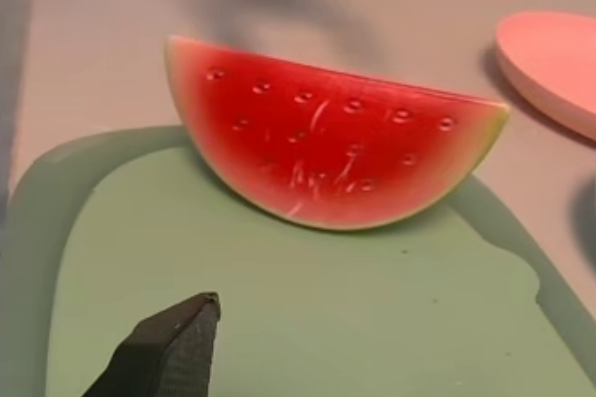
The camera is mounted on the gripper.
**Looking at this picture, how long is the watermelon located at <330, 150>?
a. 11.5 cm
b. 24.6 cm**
a

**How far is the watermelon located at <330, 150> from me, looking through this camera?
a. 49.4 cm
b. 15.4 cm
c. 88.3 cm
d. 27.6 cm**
d

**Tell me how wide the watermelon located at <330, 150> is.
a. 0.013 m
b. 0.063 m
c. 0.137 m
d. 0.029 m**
b

